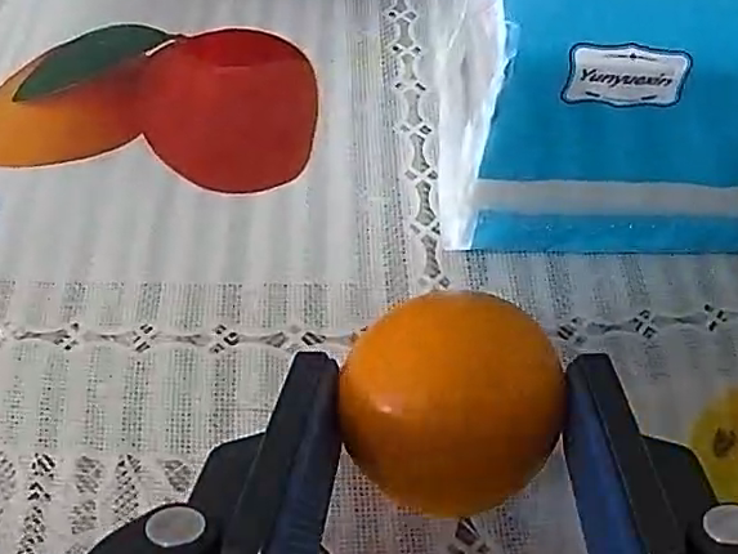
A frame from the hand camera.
Q1. If I'm facing the camera, should I look to my left or right of the blue tissue pack located at x=696, y=44 to find the small red fruit located at x=231, y=102?
A1. right

Q2. In image coordinates where x increases rightward, what sign, negative or positive, does the horizontal displacement from the small red fruit located at x=231, y=102 to the blue tissue pack located at x=696, y=44 have?
A2. positive

